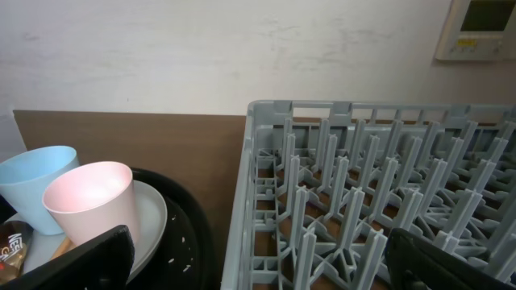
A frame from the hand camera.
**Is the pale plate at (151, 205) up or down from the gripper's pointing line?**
down

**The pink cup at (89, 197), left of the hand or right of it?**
left

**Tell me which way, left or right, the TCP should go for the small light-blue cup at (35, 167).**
left

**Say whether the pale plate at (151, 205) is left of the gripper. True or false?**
true

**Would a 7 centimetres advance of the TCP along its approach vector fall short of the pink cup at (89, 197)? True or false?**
true

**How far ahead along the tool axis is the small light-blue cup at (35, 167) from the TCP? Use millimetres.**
193 millimetres

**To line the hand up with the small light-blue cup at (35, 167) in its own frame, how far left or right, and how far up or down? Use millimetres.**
left: 263 millimetres; down: 82 millimetres

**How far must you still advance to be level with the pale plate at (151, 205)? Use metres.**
0.203 metres

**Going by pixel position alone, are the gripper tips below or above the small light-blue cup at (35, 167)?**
below

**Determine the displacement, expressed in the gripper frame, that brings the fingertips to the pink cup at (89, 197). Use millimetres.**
left: 182 millimetres; down: 99 millimetres; forward: 159 millimetres

